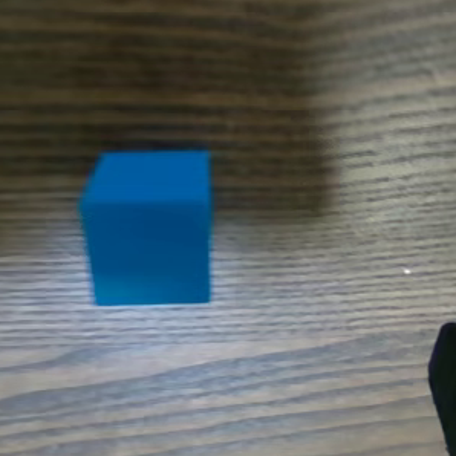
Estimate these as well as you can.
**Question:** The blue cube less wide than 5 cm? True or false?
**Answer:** true

